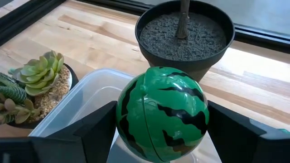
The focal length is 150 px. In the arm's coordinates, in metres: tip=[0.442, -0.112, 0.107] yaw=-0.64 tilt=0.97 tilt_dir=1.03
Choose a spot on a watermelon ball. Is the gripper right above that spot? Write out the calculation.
Watermelon ball: pixel (162, 113)
Where the gripper would land: (162, 106)
Error right in the picture ~ 0.002 m
Error up in the picture ~ -0.017 m
Picture right, in the arm's axes = (cos(yaw), sin(yaw)) = (cos(-0.64), sin(-0.64)) = (0.802, -0.597)
Picture up, in the arm's axes = (-sin(yaw), cos(yaw)) = (0.597, 0.802)
Move = error right * picture right + error up * picture up = 0.002 * (0.802, -0.597) + (-0.017) * (0.597, 0.802) = (-0.009, -0.015) m
Goal = tip + move = (0.442, -0.112) + (-0.009, -0.015) = (0.433, -0.127) m
Distance to move = sqrt((-0.009)**2 + (-0.015)**2) = 0.017 m
Lined up (within 0.02 m)? 0.017 < 0.02, so yes
